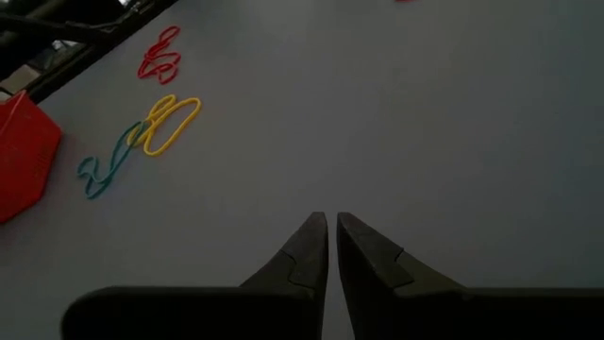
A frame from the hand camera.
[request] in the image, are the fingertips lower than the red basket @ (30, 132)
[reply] Yes.
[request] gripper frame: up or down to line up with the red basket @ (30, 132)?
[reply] Down.
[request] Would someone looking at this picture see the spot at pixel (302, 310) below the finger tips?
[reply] Yes.
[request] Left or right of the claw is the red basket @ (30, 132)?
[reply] Left.
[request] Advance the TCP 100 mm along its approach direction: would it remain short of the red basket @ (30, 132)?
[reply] Yes.
